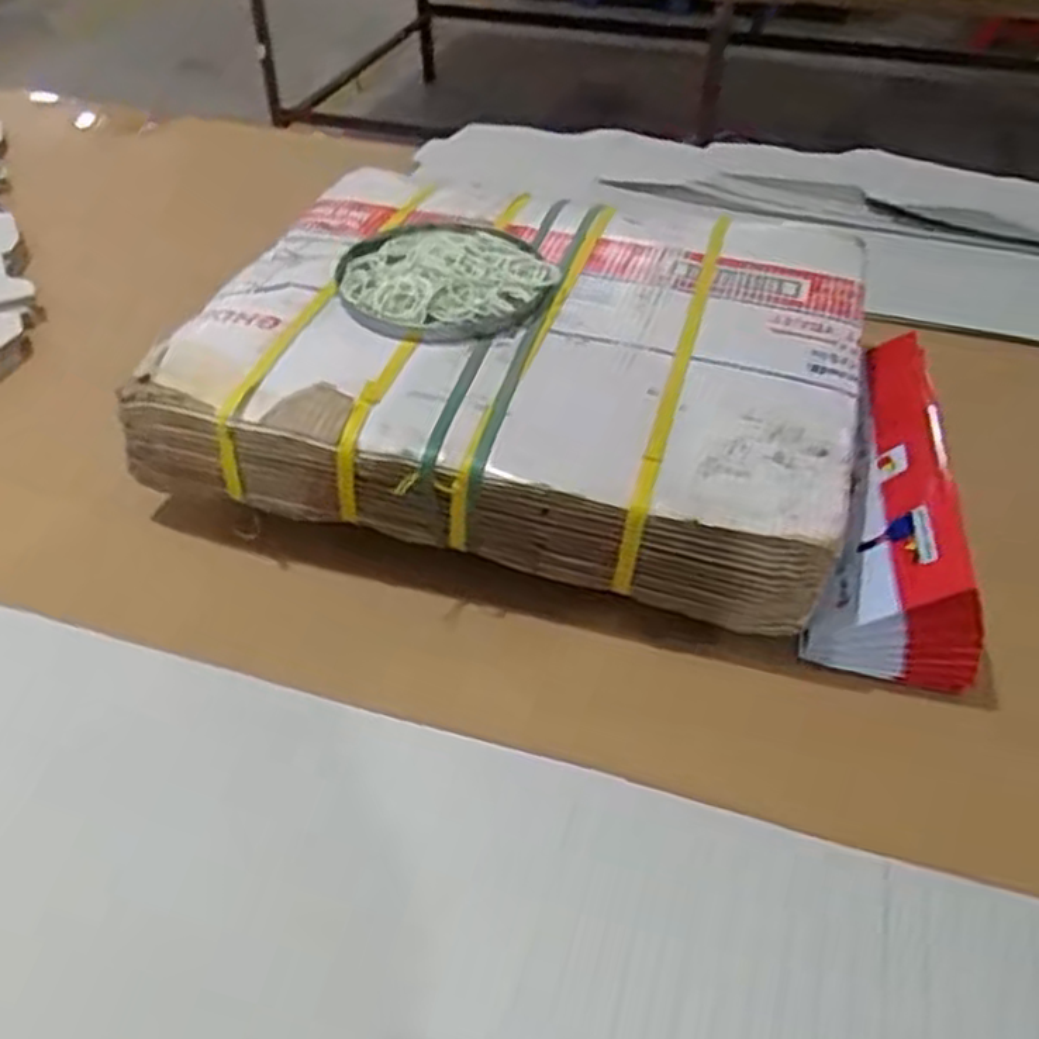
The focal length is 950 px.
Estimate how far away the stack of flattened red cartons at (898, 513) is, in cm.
69.6
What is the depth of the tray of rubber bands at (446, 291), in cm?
75.8
